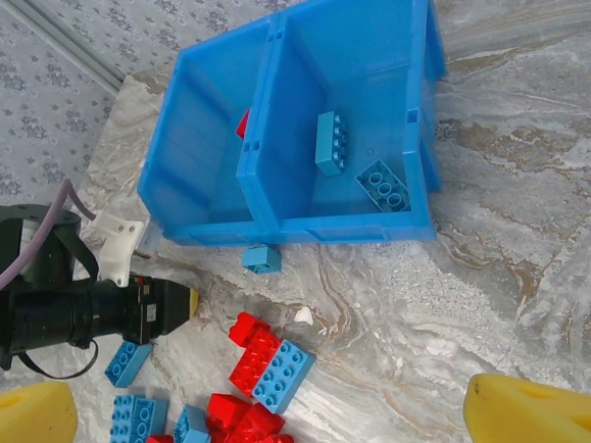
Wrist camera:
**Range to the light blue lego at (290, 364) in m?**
0.381

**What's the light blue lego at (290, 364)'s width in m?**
0.034

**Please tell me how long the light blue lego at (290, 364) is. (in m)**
0.062

